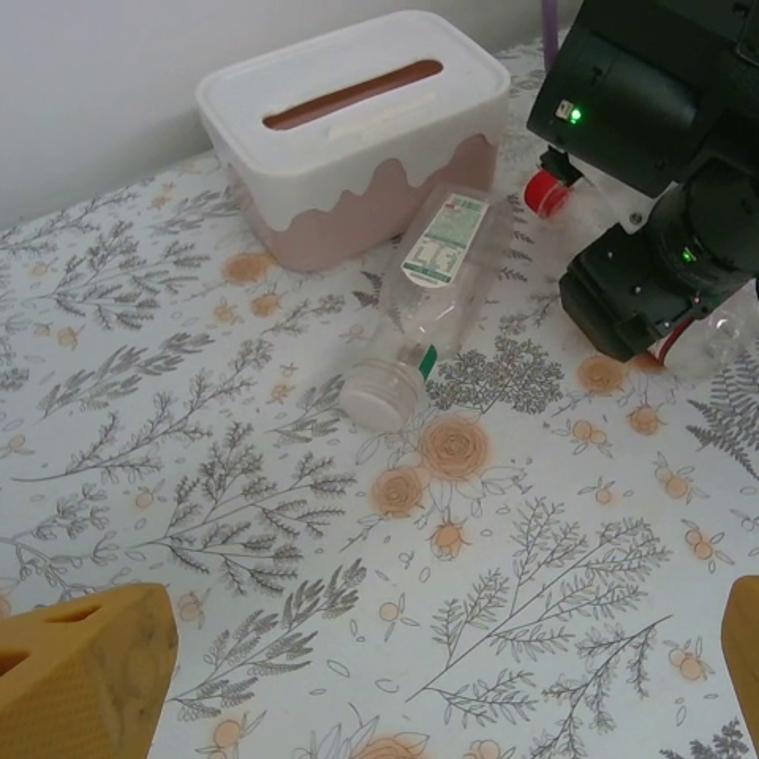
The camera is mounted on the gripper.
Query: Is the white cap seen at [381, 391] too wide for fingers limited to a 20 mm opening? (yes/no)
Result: yes
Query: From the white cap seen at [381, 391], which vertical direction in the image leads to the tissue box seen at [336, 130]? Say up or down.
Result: up
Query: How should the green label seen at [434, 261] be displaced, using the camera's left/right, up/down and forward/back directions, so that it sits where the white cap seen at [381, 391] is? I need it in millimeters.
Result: 28 mm left, 75 mm down, 25 mm back
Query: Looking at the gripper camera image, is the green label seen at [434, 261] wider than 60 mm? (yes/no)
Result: no
